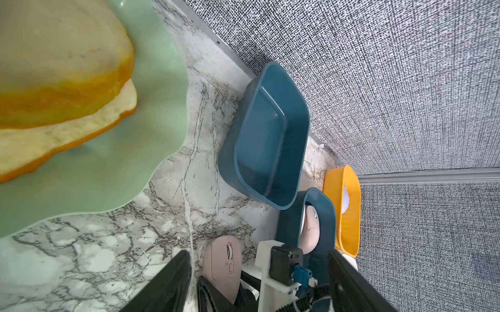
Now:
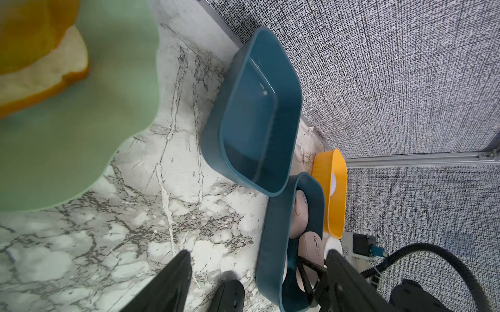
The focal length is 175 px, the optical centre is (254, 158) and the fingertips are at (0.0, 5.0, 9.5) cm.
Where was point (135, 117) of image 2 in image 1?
[169, 142]
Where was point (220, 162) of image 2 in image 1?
[234, 178]
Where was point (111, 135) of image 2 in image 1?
[151, 157]
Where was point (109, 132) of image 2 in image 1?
[150, 155]
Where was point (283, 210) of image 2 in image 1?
[293, 224]
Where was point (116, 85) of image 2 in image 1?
[156, 118]
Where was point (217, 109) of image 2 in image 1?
[232, 132]
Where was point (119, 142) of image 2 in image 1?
[157, 163]
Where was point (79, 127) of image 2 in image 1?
[128, 151]
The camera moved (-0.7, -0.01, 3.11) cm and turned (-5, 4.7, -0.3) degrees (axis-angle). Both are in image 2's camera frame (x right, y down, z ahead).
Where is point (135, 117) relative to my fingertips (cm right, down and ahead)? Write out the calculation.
In image 1: (169, 142)
Lens distortion: small
Without the rotation = (169, 142) rotated by (5, -4.7, 0.3) degrees = (149, 125)
Parallax in x = 149 - 135 = 14 px
Pixels from centre = 149 - 254 = -105 px
Depth = (focal length * move right - pixels from centre * move ahead) / parallax = (175 * (-0.7) - (-105) * 3.11) / 14 = (-122.5 - (-326.55)) / 14 = 204.05 / 14 = 14.6 cm
Right of the camera = (x - centre x) * depth / focal length = (135 - 254) * 14.6 / 175 = -9.9 cm
Down from the camera = (y - centre y) * depth / focal length = (117 - 158) * 14.6 / 175 = -3.4 cm
From the fingertips = (right, down, depth) - fingertips = (-9.9, -3.4, 14.6) - (0.0, 5.0, 9.5) = (-9.9, -8.4, 5.1) cm
Would closing now pinch that exact spot? no
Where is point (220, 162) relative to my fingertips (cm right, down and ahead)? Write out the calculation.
In image 1: (234, 178)
Lens distortion: small
Without the rotation = (234, 178) rotated by (5, -4.7, 0.3) degrees = (219, 163)
Parallax in x = 219 - 220 = -1 px, too small to triangulate
Estimated depth: about 21.2 cm
Right of the camera = (x - centre x) * depth / focal length = (220 - 254) * 21.2 / 175 = -4.1 cm
Down from the camera = (y - centre y) * depth / focal length = (162 - 158) * 21.2 / 175 = 0.5 cm
From the fingertips = (right, down, depth) - fingertips = (-4.1, 0.5, 21.2) - (0.0, 5.0, 9.5) = (-4.1, -4.5, 11.7) cm
Would closing now pinch that exact spot? no
